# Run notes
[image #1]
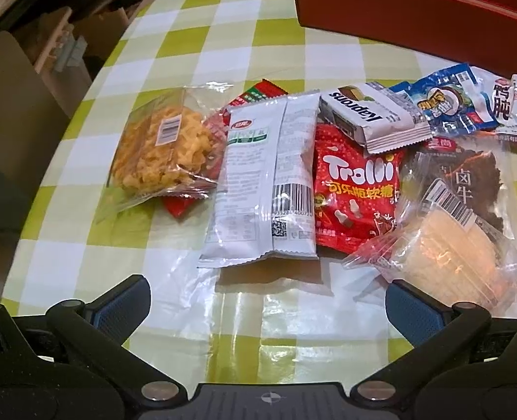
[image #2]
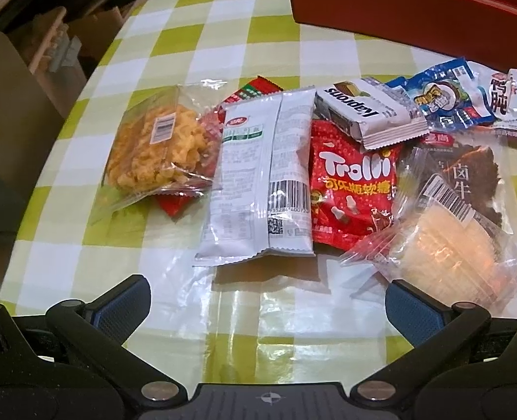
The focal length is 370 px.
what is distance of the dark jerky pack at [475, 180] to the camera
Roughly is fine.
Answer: 0.22 metres.
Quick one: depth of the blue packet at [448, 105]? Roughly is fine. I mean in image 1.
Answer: 0.26 metres.
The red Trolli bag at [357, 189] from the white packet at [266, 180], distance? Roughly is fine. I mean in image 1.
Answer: 0.06 metres.
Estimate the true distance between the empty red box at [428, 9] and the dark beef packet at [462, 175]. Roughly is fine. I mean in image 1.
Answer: 0.17 metres.
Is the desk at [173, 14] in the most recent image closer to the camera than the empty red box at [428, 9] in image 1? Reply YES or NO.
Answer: NO.
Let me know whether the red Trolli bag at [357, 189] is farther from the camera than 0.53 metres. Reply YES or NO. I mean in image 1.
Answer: NO.
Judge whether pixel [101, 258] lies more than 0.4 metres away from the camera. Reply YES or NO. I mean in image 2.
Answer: NO.
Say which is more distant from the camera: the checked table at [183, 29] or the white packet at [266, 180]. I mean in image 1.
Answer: The checked table.
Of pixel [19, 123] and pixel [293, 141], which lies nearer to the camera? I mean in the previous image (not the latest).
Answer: Pixel [293, 141].
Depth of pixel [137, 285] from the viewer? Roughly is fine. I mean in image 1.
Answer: 0.13 metres.
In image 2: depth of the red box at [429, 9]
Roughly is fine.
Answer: 0.27 metres.
